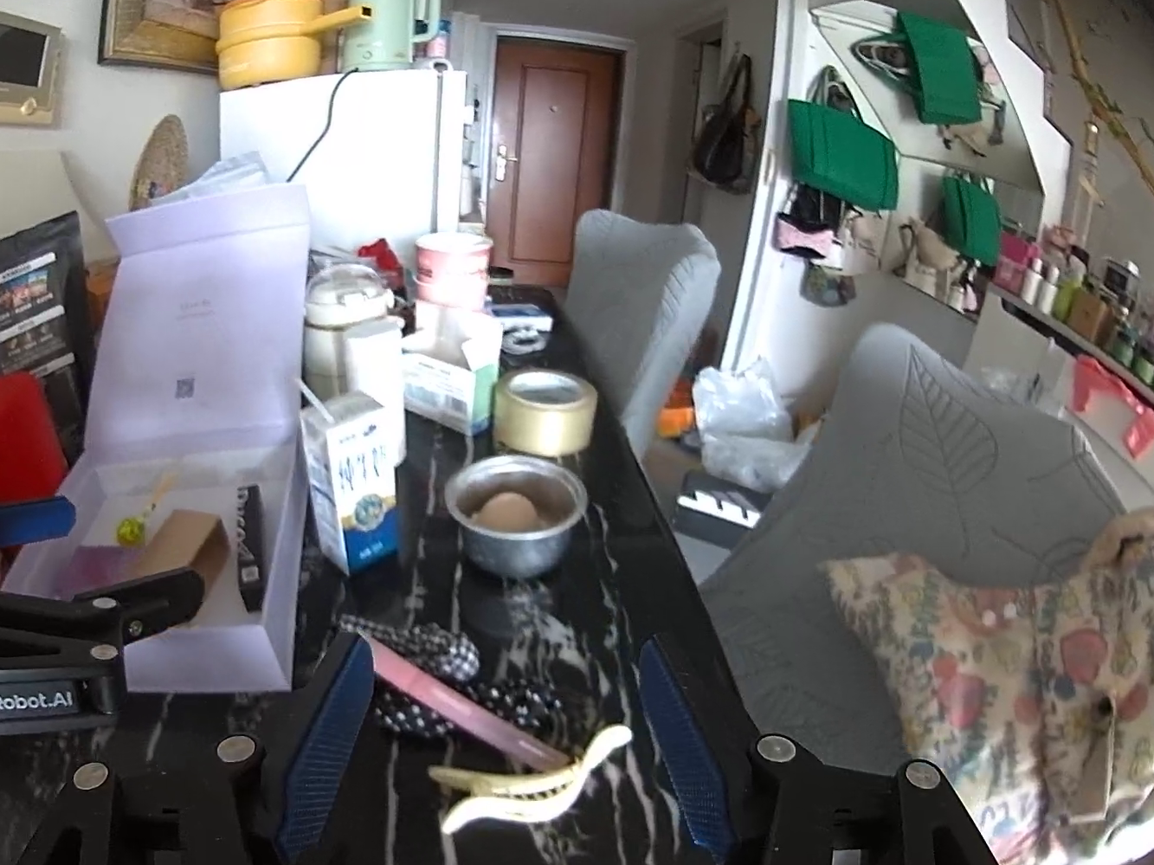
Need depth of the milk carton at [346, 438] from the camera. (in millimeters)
The milk carton at [346, 438] sits about 316 millimeters away.

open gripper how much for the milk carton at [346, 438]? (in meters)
Somewhere near 0.057 meters.

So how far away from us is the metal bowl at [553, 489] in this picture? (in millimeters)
Depth: 401 millimeters.

